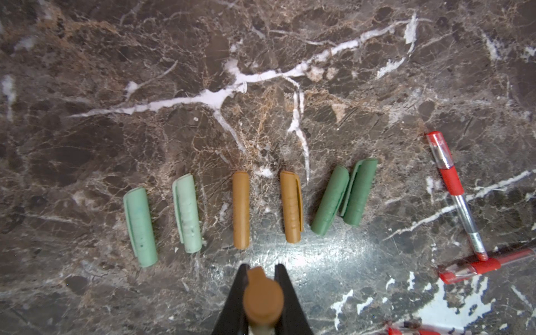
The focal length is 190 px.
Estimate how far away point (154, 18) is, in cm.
13.2
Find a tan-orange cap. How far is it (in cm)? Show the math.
Pixel: (262, 298)
Opposite edges: (243, 296), (284, 297)
Size in pixels = √((284 − 243)² + (297 − 296)²) = 41 px
Actual size ≈ 1.3 cm
Distance = focal length × actual size / size in pixels = 190 × 1.3 / 41 = 6.0 cm
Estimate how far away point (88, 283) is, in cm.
15.2
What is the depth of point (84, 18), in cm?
12.7
